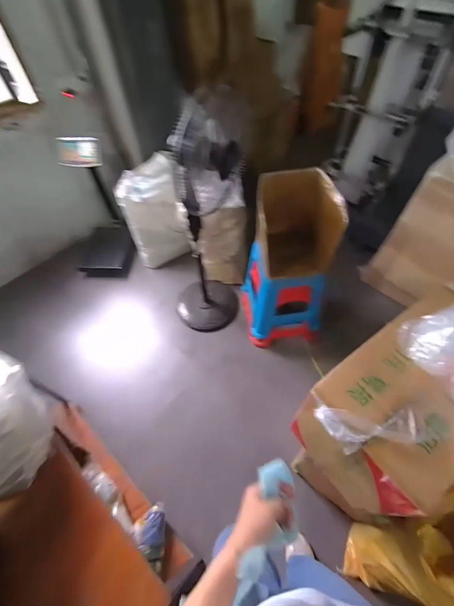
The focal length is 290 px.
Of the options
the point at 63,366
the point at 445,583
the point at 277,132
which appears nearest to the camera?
the point at 445,583

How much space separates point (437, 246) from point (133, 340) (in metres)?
2.041

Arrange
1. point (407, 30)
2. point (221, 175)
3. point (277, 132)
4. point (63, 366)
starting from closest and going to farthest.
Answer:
point (221, 175), point (407, 30), point (63, 366), point (277, 132)

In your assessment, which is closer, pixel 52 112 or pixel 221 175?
pixel 221 175

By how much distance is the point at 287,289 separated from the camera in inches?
54.59

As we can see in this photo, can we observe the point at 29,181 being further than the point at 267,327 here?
Yes

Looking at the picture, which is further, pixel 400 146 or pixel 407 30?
pixel 400 146

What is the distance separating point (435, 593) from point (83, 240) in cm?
238.3

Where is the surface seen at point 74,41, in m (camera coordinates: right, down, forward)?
(-0.818, -1.401, 1.569)

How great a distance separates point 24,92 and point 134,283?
4.041 ft

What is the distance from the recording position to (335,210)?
41.76 inches

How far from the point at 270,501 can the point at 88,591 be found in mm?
511

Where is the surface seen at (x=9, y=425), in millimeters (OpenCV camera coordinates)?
(-509, 287, 685)

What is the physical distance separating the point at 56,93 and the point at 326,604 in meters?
2.365

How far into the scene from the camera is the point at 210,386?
2.327 meters

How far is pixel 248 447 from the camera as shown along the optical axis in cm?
218.0

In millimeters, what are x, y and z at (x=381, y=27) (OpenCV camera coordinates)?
(783, -1395, 1482)

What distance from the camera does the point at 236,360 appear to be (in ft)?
7.613

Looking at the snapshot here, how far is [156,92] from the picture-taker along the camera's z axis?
5.476 ft

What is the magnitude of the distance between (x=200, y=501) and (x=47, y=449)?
1695 mm

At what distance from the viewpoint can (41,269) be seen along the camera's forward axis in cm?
188.1

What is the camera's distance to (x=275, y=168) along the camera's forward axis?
2337 mm

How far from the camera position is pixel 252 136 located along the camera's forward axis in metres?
2.260
